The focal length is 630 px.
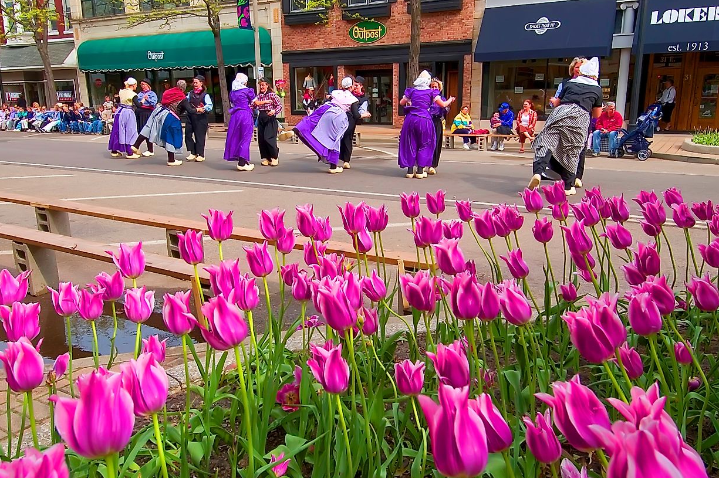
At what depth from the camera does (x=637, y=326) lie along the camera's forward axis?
4.81ft

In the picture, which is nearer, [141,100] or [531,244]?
[531,244]

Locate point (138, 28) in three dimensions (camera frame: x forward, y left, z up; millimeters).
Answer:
(30419, 10683, 10176)

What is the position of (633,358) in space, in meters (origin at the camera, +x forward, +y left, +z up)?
(1.52, -0.65, -0.28)

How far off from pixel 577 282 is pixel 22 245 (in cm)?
415

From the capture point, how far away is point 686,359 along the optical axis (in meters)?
1.77

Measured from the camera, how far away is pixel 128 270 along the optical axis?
1.97m

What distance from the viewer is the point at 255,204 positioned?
8670 mm

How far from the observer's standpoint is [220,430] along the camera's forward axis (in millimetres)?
2059

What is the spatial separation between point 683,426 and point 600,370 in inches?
31.8

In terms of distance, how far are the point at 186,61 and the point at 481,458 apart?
2922cm

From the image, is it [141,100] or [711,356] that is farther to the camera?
[141,100]

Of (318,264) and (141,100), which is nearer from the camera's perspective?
(318,264)

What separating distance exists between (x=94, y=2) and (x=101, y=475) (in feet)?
114

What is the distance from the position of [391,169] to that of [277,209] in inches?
408

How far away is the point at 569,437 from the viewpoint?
0.99 meters

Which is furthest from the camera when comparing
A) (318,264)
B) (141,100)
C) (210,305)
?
(141,100)

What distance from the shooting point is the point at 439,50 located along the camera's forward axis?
2330 centimetres

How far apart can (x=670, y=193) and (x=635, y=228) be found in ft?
14.5

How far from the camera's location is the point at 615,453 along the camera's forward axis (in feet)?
2.51

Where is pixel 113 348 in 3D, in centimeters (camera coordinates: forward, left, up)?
(229, 89, -40)

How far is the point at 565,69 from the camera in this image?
21.5 m

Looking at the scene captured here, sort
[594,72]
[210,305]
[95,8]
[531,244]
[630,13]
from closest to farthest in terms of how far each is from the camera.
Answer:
[210,305] → [531,244] → [594,72] → [630,13] → [95,8]
